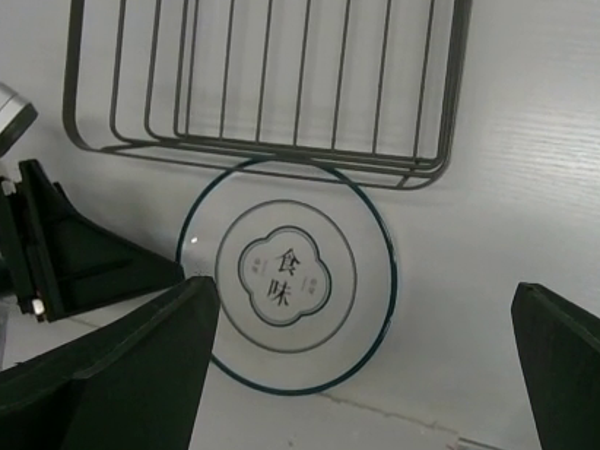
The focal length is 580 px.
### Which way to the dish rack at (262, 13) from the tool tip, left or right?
left

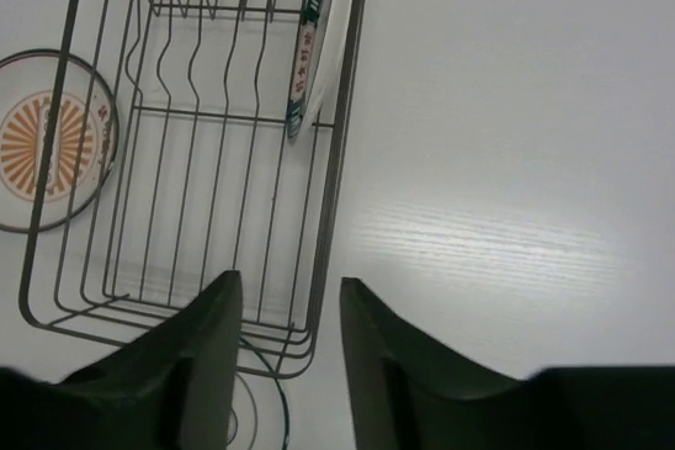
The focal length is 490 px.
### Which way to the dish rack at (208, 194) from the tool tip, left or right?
left

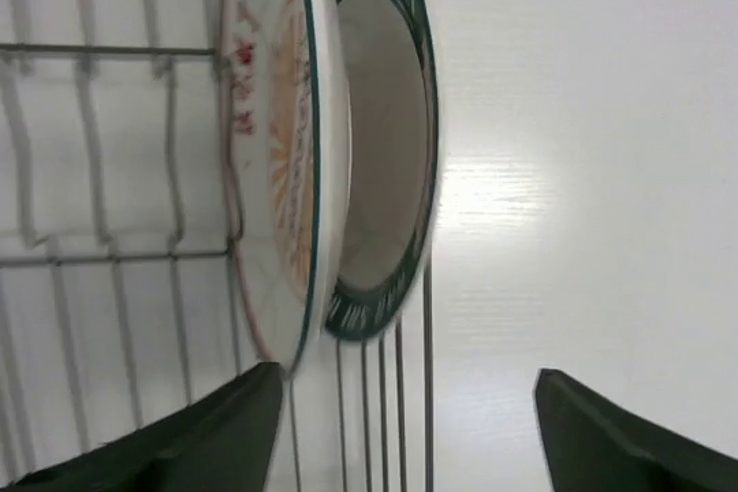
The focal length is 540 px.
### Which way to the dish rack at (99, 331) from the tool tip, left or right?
left

